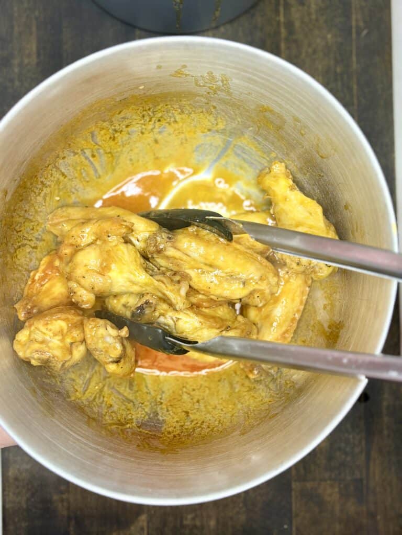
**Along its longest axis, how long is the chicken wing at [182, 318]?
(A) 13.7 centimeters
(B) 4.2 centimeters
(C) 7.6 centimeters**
(C)

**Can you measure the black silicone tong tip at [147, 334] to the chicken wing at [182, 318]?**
2.0 centimeters

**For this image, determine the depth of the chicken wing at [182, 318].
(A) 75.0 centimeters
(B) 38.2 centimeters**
(B)

